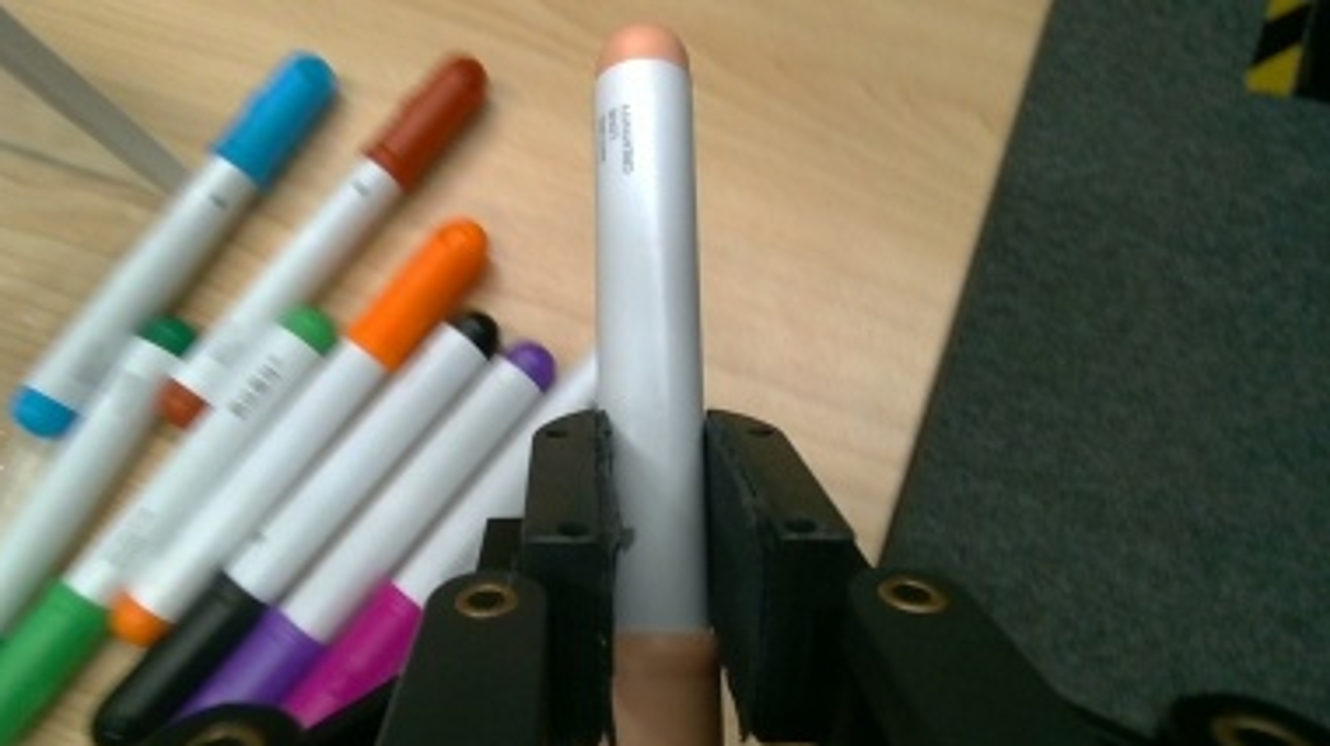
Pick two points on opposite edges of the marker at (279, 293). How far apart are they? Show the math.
Physical span ≈ 13.3 cm
Opposite edges: (170, 420), (478, 65)
Span in pixels = √((478 − 170)² + (420 − 65)²) = 470 px
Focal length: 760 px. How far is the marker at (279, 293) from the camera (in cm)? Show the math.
Distance from the camera = focal length × physical span ÷ span in pixels = 760 × 13.3 ÷ 470 = 21.5 cm
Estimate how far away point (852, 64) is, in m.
0.23
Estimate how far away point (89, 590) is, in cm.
18.0
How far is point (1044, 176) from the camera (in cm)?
93.2
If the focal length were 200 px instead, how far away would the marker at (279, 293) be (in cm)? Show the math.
Distance from the camera = focal length × physical span ÷ span in pixels = 200 × 13.3 ÷ 470 = 5.7 cm
